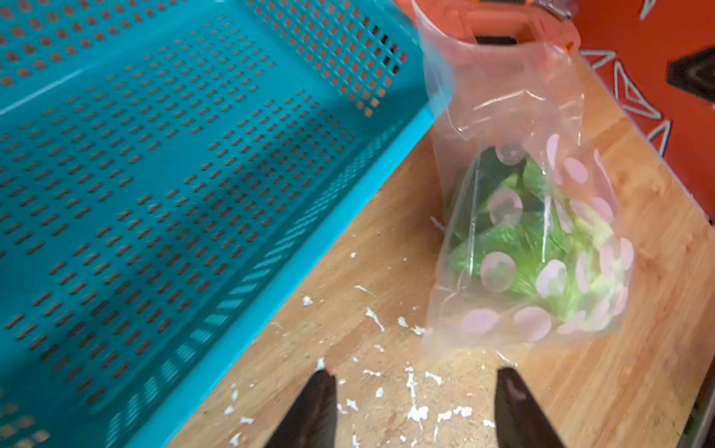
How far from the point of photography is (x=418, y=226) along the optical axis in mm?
371

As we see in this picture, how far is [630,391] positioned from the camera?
38.2 centimetres

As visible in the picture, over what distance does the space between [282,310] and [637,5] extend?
620 mm

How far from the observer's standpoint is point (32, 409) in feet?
0.865

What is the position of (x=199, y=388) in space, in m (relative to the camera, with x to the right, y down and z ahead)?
(-0.067, 0.065, 0.198)

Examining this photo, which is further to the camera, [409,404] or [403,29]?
[409,404]

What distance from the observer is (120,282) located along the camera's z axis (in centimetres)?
29.5

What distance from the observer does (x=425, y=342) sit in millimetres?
341

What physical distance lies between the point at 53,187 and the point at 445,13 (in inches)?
14.25

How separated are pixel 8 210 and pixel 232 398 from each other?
7.17 inches

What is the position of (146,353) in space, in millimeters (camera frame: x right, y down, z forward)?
(-131, 74, 288)

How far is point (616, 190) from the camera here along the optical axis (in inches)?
18.23

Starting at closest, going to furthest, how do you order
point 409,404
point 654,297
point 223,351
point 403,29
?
point 223,351 < point 403,29 < point 409,404 < point 654,297

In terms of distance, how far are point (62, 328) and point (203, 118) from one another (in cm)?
16.0

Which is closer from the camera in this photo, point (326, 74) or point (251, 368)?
point (251, 368)

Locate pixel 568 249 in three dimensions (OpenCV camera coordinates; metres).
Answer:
(0.165, 0.018, 0.294)

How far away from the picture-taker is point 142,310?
29.4 centimetres

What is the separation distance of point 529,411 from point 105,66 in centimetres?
37.3

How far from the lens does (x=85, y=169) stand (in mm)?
306

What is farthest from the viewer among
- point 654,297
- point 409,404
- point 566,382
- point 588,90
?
point 588,90

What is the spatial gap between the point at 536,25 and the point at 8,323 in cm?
52.4

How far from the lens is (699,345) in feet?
1.393

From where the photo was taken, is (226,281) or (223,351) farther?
(226,281)
